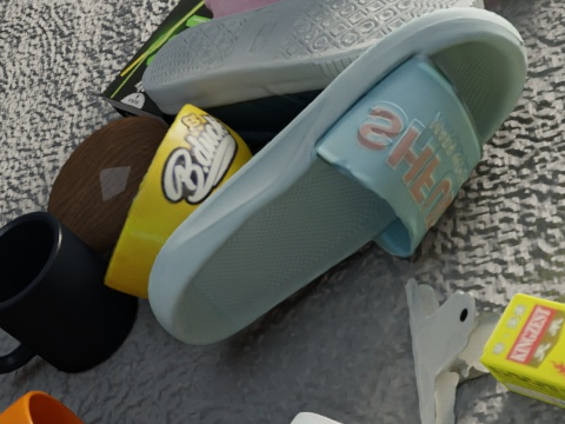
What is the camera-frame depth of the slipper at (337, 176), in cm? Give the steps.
Edge pixels: (185, 343), (516, 30)
True size across the view ~ 24.4 cm
Size in pixels = sqrt((516 - 185)**2 + (343 - 30)**2) = 456 px
Focal length ~ 1080 px
Distance from the camera = focal length * true size / size in pixels = 1080 * 24.4 / 456 = 57.8 cm
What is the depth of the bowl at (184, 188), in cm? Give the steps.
Edge pixels: (222, 121), (104, 281)
True size across the view ~ 11.8 cm
Size in pixels = sqrt((222 - 104)**2 + (281 - 121)**2) = 199 px
Distance from the camera = focal length * true size / size in pixels = 1080 * 11.8 / 199 = 64.0 cm
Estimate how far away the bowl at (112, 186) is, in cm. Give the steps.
Edge pixels: (153, 117), (92, 250)
True size across the view ~ 9.9 cm
Size in pixels = sqrt((153 - 92)**2 + (250 - 117)**2) = 146 px
Distance from the camera = focal length * true size / size in pixels = 1080 * 9.9 / 146 = 73.2 cm
